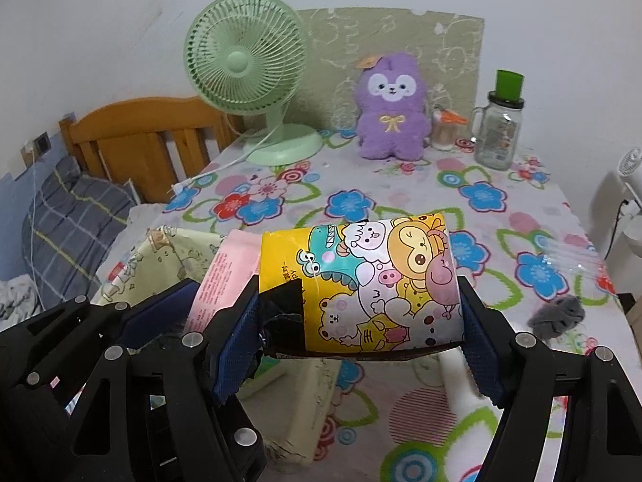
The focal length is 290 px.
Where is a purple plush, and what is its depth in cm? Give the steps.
Position in the image: (394, 126)
Edges: (360, 109), (423, 105)
Size in the image = sqrt((423 - 360)^2 + (109 - 105)^2) = 63 px
Real size: about 12.0 cm
Distance from the camera = focal length * real size / size in the image = 290 * 12.0 / 63 = 55.2 cm
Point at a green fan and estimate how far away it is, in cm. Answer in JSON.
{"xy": [246, 44], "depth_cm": 37.0}
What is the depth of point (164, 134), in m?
0.726
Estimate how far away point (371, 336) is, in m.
0.090
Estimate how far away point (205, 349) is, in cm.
6.9
